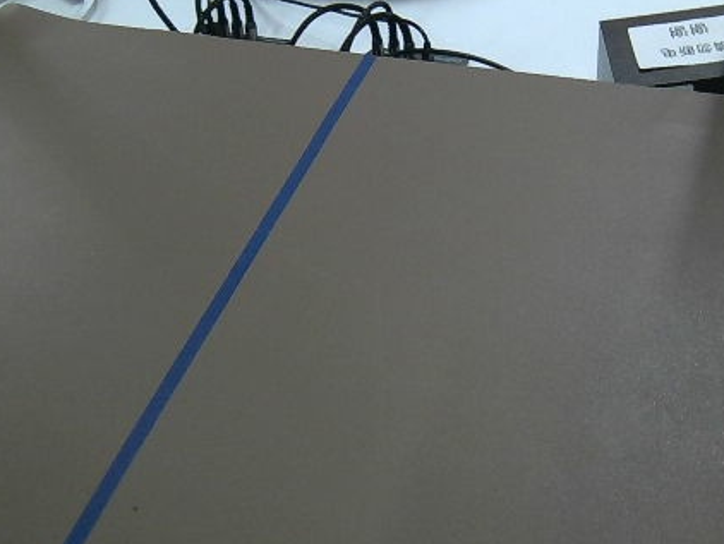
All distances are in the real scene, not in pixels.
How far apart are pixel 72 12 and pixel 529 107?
576mm

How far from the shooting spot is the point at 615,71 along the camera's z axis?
545 millimetres

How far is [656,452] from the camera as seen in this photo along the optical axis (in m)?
0.35

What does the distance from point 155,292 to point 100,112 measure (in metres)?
0.18

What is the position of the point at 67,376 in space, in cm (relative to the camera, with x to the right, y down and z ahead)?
(-16.3, 5.8, 44.4)

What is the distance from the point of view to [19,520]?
39.7 centimetres

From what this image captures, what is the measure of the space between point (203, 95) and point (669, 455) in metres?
0.40

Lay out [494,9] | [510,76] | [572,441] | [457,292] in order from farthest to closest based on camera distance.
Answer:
1. [494,9]
2. [510,76]
3. [457,292]
4. [572,441]

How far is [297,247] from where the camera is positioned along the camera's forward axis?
46.7 cm

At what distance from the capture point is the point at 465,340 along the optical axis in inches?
15.99

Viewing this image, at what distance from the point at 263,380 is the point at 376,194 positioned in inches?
5.33

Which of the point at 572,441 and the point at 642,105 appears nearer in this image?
the point at 572,441

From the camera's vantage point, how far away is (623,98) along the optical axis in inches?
19.15

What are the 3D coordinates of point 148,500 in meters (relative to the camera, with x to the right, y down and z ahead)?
(-0.104, 0.111, 0.389)

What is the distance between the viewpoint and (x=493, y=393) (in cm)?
38.5

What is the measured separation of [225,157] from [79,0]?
0.46 m

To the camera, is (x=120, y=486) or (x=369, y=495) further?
(x=120, y=486)

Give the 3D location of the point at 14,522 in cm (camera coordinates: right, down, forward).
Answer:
(-17.2, 12.4, 39.7)

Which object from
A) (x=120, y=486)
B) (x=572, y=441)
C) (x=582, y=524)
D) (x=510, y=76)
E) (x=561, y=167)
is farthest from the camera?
(x=510, y=76)

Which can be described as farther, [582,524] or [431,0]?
[431,0]

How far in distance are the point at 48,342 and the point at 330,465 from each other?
0.629 ft

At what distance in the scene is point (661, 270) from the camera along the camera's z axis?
408 millimetres

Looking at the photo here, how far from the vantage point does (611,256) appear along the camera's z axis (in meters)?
0.42
